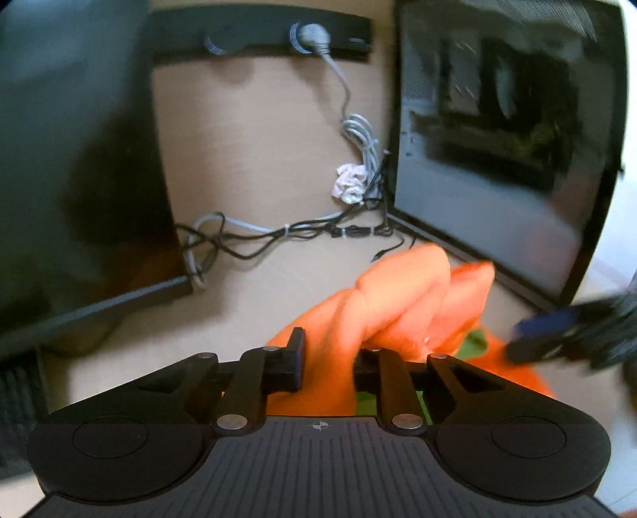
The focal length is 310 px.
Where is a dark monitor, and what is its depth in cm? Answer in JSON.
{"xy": [71, 159], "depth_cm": 14.5}
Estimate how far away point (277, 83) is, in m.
0.38
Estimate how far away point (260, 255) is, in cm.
44.0
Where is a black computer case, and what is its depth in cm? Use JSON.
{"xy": [497, 139], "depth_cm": 32.9}
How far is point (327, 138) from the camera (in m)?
0.47
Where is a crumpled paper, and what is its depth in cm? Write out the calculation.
Position in the image: (350, 183)
Edges: (335, 180), (366, 187)
Apparent size = √((366 − 335)² + (187 − 180)²) = 32 px
Real size ≈ 5.4 cm
Depth = focal length × real size ÷ apparent size = 310 × 5.4 ÷ 32 = 52.3 cm
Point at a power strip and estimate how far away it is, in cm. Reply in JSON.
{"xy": [259, 36], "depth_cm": 31.6}
